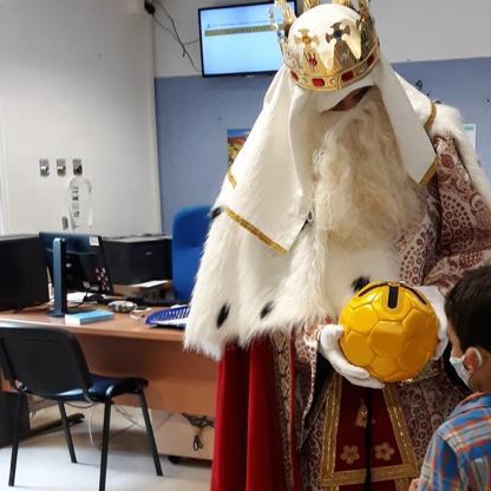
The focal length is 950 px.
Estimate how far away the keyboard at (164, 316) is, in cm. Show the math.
Edges: (146, 316), (188, 317)
Physical size ~ 18.9 cm
Apparent size = sqrt((188 - 146)**2 + (317 - 316)**2) = 42 px
Distance = focal length * physical size / apparent size = 950 * 18.9 / 42 = 427.5 cm
